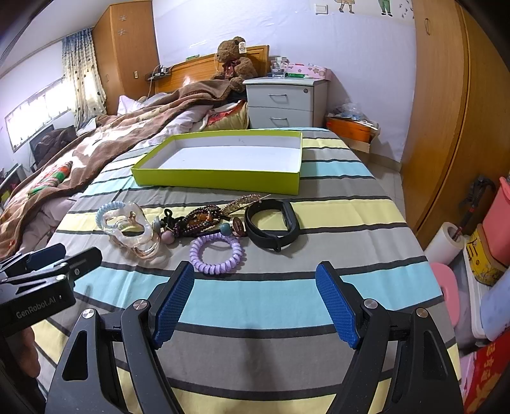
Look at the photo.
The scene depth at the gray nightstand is 94.7cm.
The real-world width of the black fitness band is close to 5.2cm.
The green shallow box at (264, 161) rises 3.3cm from the bed.
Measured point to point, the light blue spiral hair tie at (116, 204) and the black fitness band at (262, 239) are 18.3cm apart.
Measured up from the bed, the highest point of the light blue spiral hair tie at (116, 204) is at 4.6cm.
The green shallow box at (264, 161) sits 31.7cm from the camera.
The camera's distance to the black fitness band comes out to 18.5cm.
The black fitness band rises 1.6cm from the bed.
